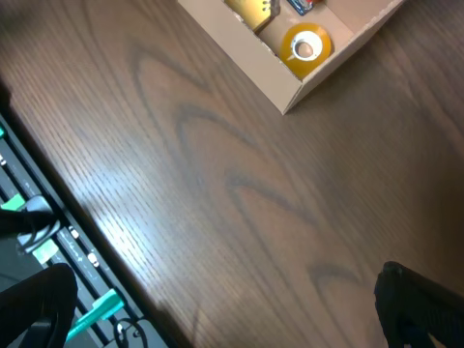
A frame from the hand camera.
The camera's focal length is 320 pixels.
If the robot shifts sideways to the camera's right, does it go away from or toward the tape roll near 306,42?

Toward

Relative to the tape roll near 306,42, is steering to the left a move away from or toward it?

Away from

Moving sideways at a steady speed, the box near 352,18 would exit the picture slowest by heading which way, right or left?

Left

